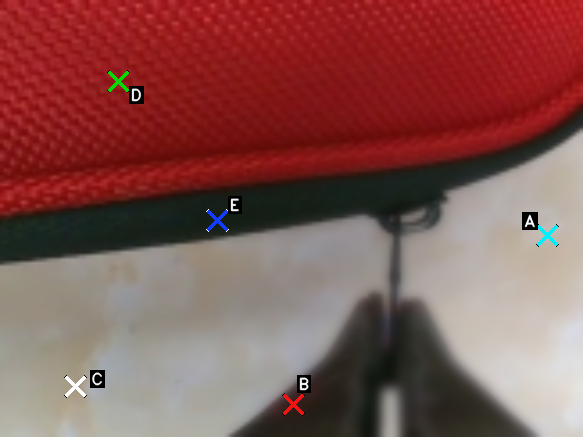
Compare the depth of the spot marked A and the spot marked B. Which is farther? That would be the spot marked A.
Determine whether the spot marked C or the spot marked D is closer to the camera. It's the spot marked D.
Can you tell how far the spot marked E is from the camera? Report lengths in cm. It's roughly 10.9 centimeters from the lens.
